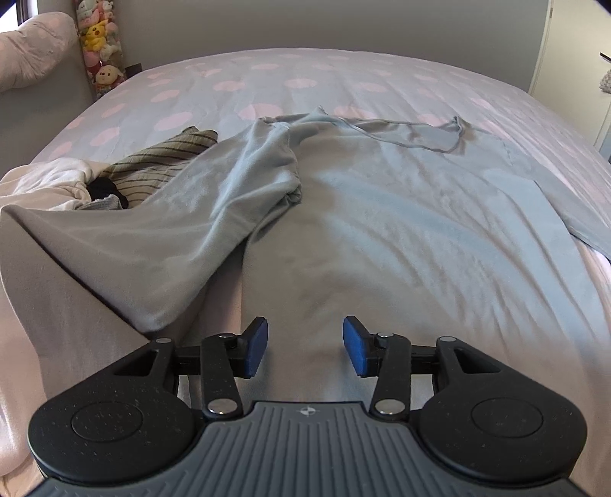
Find the real distance, not the image one, between the spot at pixel (149, 316) and the spot at pixel (474, 137).

48.1 centimeters

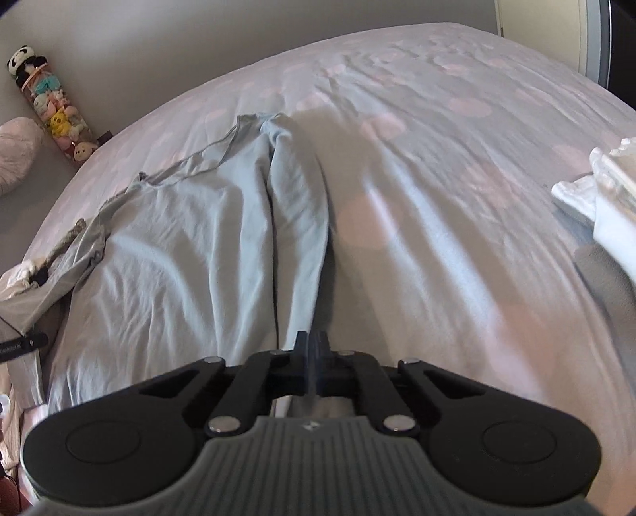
Find the real distance, not the image one, between the spot at pixel (130, 42) and the spot at pixel (456, 206).

203.6 centimeters

